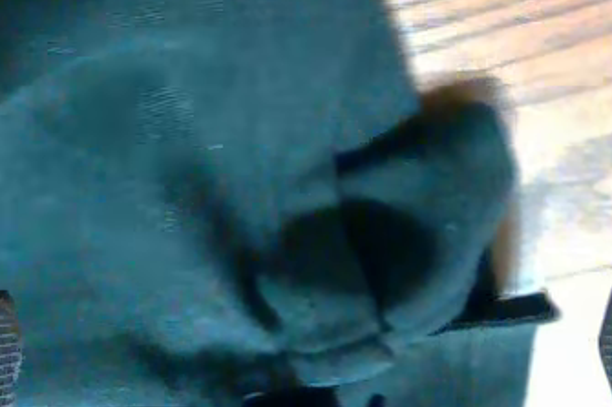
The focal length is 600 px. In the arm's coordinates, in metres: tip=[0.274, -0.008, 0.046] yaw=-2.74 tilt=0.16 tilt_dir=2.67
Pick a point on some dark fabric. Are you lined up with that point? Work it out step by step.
Dark fabric: pixel (94, 123)
Going straight down, the gripper lands at: (282, 143)
Gap right in the image ≈ -0.042 m
Gap up in the image ≈ 0.008 m
Image right, in the arm's axes = (cos(yaw), sin(yaw)) = (cos(-2.74), sin(-2.74)) = (-0.920, -0.391)
Image up, in the arm's axes = (-sin(yaw), cos(yaw)) = (0.391, -0.920)
Move = gap right × image right + gap up × image up = -0.042 × (-0.920, -0.391) + 0.008 × (0.391, -0.920) = (0.042, 0.009) m
Target = tip + move = (0.274, -0.008) + (0.042, 0.009) = (0.316, 0.001) m
Length of the move = √(0.042² + 0.009²) = 0.043 m
Lined up (within 0.02 m)? 0.043 ≥ 0.02, so no
